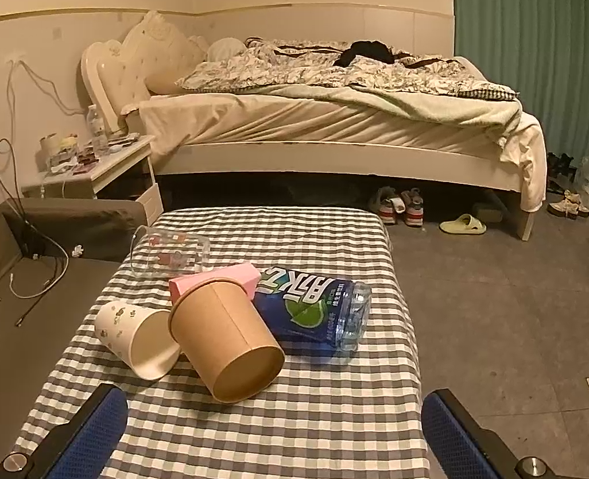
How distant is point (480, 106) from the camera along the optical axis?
1.283m

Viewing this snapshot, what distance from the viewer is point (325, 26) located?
2494mm

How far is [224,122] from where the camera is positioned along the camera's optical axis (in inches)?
58.26

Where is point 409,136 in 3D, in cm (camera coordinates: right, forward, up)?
(48.2, 140.1, 44.1)

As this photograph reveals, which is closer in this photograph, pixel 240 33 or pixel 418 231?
pixel 418 231

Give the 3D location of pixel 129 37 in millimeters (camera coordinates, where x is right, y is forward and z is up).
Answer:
(-896, 1611, 1183)

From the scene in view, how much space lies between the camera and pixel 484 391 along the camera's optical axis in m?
0.839

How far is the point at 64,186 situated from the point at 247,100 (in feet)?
2.707

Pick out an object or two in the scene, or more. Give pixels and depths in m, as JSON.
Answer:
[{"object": "blue-labelled plastic bottle", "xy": [317, 306], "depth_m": 0.327}, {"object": "checked table", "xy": [254, 475], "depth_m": 0.237}, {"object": "brown paper cup", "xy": [228, 340], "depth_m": 0.276}]

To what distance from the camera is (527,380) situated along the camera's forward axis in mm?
847

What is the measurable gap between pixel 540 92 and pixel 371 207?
2.343m

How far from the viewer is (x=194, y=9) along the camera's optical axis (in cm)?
248.3

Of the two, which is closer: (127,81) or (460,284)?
(460,284)

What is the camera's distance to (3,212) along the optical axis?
0.874 m

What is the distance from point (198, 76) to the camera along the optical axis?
1.585 meters

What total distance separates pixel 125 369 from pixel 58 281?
65.4 cm

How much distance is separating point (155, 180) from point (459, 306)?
1.498m

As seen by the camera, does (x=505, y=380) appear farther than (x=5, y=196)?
No
